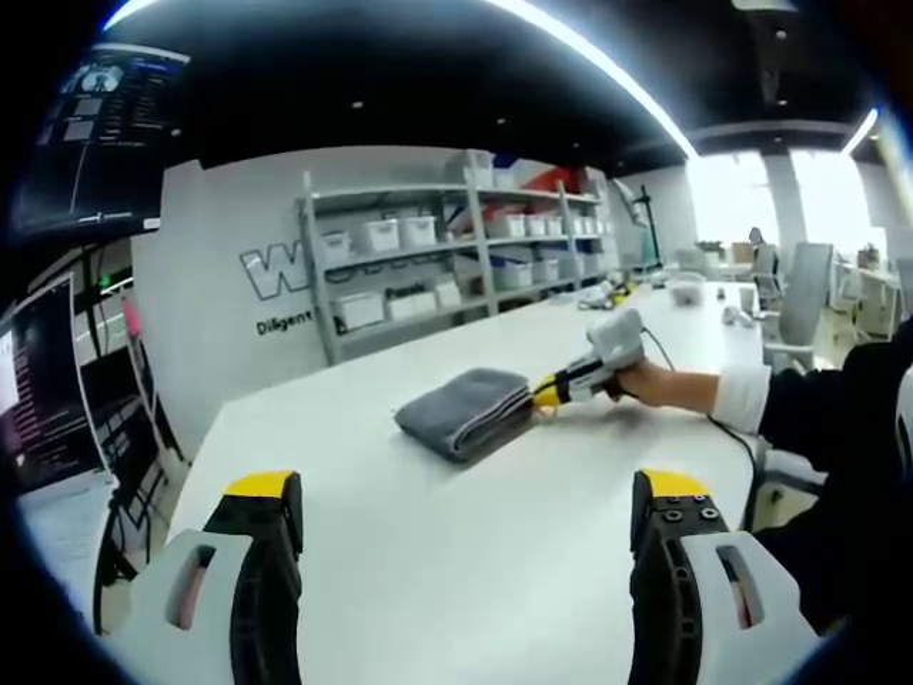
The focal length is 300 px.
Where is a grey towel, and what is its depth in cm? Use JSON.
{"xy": [461, 414], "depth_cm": 41.0}
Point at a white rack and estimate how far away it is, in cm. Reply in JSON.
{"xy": [347, 200], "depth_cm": 220.4}
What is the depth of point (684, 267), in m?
2.343
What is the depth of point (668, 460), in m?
0.278
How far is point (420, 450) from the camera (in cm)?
44.0
